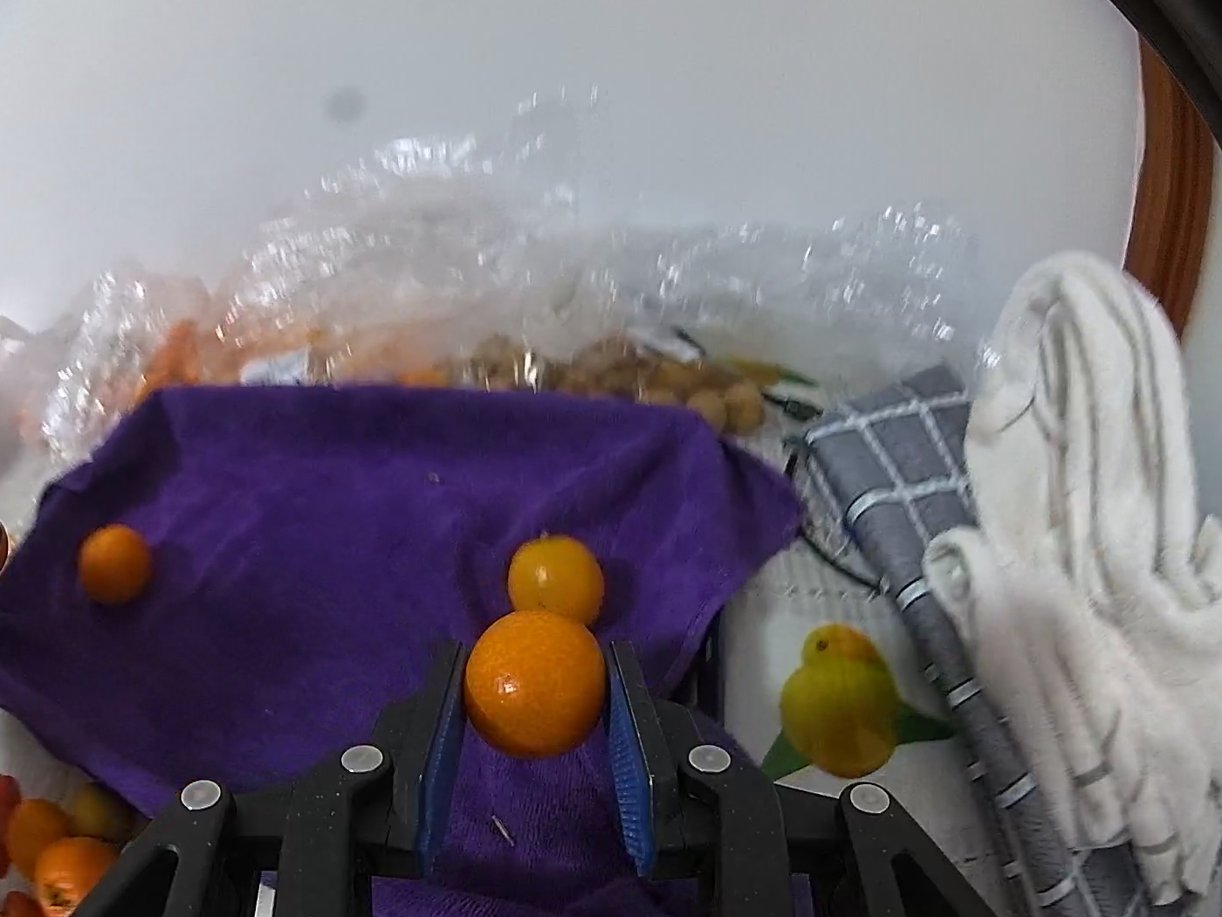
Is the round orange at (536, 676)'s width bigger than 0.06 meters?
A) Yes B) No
B

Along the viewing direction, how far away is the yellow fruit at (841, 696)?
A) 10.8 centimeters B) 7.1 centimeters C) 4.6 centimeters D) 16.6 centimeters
D

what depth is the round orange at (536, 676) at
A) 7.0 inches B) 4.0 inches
B

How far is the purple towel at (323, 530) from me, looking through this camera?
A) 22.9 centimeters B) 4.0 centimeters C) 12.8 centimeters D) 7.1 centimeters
A

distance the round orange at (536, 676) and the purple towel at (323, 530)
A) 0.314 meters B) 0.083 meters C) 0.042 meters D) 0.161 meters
D

